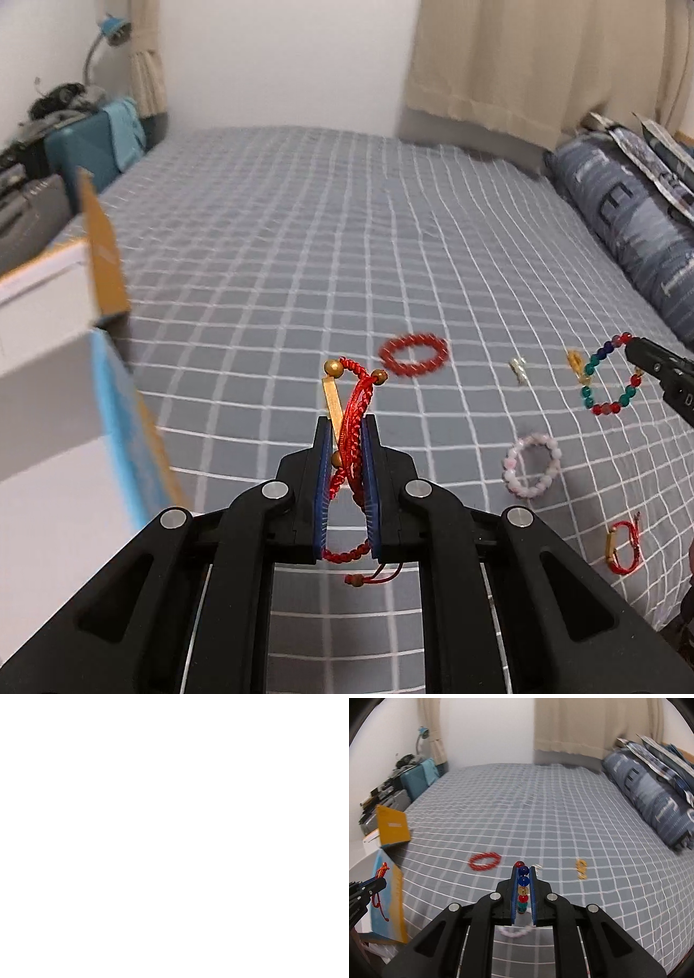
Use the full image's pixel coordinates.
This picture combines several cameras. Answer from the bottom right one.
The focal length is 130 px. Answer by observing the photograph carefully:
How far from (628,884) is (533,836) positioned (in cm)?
32.1

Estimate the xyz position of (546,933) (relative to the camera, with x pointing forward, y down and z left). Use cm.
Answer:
(20.3, 17.9, -4.1)

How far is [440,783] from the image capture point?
0.842 meters

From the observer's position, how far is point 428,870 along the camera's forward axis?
0.302 metres

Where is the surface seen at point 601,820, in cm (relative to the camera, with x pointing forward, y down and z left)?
(49.5, -7.6, -32.3)

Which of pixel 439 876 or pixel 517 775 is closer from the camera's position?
pixel 439 876

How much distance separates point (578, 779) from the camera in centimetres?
78.8

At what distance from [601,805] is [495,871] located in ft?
1.984

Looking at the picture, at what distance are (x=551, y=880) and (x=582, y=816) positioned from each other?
0.345 metres

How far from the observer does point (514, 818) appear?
49.9 cm

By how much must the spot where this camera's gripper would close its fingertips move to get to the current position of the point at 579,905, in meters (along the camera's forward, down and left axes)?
(0.112, 0.107, -0.115)

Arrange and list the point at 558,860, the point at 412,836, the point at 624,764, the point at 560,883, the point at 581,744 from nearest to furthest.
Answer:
the point at 560,883 → the point at 558,860 → the point at 412,836 → the point at 624,764 → the point at 581,744

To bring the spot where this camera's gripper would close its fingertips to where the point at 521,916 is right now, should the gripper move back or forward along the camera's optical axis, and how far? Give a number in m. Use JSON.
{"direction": "forward", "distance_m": 0.101}

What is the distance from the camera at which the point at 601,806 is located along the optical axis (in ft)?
1.916

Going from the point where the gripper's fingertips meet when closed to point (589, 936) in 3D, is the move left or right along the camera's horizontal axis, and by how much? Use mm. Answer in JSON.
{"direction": "right", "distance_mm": 30}

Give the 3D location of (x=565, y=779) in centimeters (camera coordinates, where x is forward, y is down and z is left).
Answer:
(79.2, -39.3, -26.8)

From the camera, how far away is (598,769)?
3.001 feet

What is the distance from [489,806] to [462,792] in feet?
0.968

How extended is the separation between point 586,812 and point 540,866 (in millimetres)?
361

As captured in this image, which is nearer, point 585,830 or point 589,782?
point 585,830

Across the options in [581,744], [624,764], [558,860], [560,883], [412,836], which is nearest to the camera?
[560,883]

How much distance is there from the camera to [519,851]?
14.57 inches

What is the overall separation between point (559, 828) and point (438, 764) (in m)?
1.171

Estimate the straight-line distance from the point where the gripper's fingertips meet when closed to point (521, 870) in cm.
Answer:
2.0

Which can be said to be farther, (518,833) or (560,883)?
(518,833)

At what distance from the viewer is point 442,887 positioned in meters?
0.270

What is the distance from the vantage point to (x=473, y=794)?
695mm
